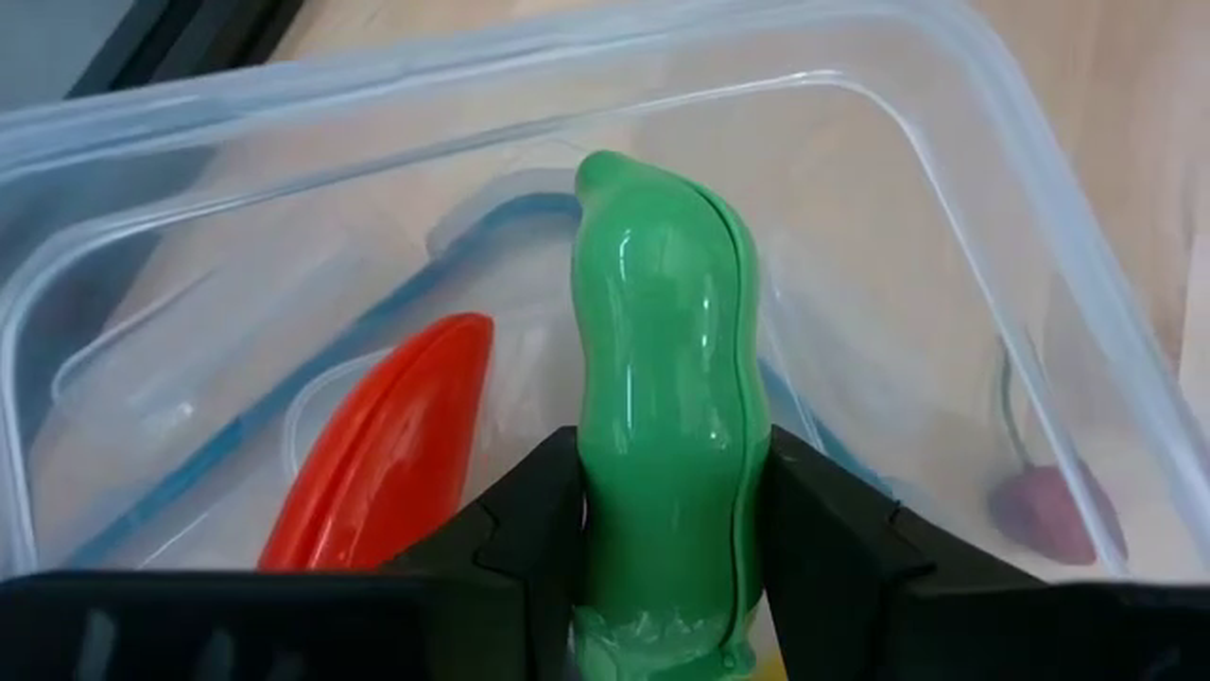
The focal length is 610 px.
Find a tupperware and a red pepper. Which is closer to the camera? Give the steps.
Tupperware: at (1059, 284), depth ≈ 19.0 cm
Red pepper: at (379, 464), depth ≈ 10.5 cm
Compare the depths: 10.5 < 19.0
Closer to the camera: red pepper
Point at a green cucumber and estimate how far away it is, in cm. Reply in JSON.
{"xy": [666, 360], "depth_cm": 8.1}
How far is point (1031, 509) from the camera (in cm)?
17.2
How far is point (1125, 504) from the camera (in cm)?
17.8
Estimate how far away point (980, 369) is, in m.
0.178
